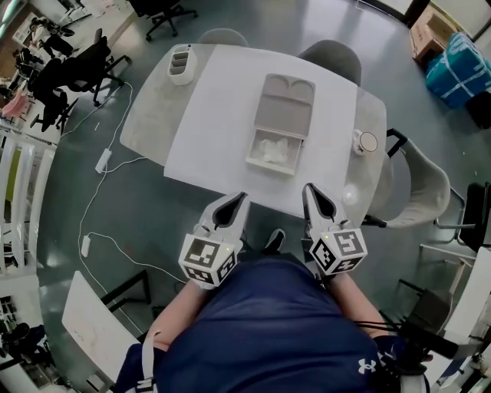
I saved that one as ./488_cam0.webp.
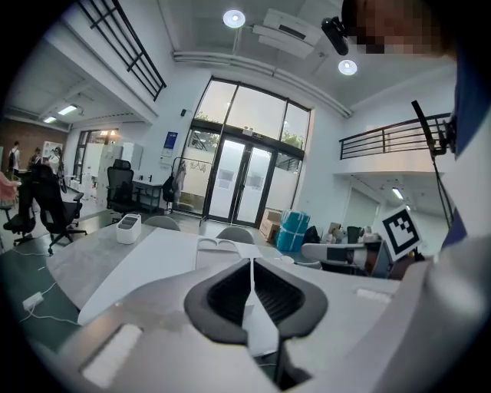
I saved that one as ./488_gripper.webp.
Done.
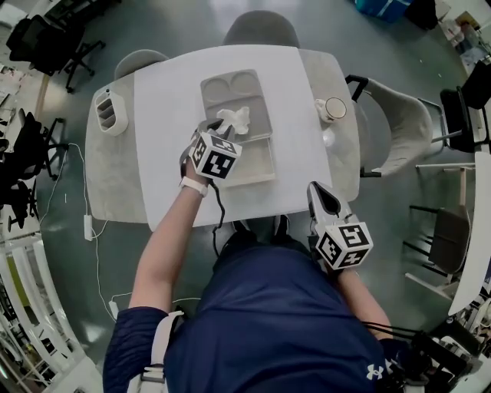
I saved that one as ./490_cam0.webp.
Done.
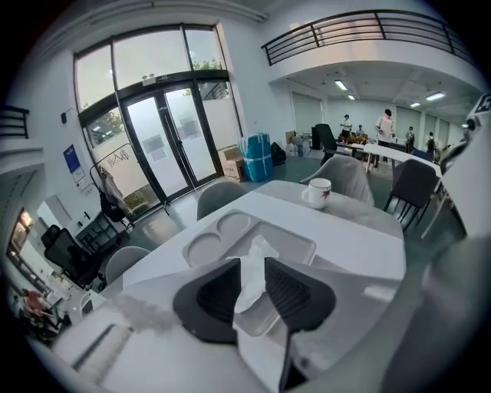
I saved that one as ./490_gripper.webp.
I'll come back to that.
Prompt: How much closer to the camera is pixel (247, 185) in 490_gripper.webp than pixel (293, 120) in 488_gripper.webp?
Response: 0.71 m.

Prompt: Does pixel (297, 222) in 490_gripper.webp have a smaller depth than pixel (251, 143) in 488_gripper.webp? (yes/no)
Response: Yes.

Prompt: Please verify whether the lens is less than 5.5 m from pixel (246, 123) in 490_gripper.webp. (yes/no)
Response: Yes.

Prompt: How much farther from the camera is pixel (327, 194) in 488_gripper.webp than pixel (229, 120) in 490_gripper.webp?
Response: 0.62 m.

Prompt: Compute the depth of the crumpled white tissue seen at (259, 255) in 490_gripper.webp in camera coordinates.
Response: 0.20 m.

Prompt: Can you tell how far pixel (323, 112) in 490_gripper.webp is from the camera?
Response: 4.06 m.

